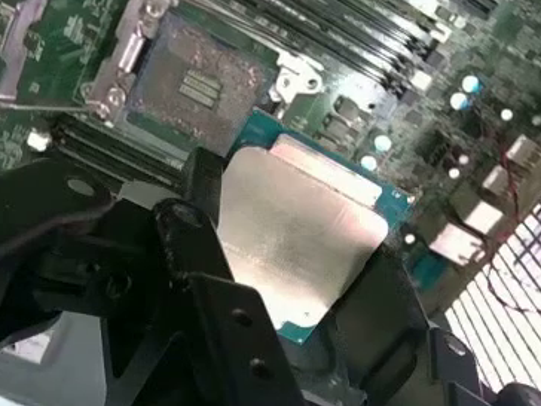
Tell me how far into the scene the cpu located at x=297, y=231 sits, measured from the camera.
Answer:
5.6 inches
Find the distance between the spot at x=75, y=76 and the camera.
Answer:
11.5 inches
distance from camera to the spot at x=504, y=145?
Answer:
11.9 inches
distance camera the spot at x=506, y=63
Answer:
11.6 inches
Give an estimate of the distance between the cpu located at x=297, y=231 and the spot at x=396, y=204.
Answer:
1.0 inches
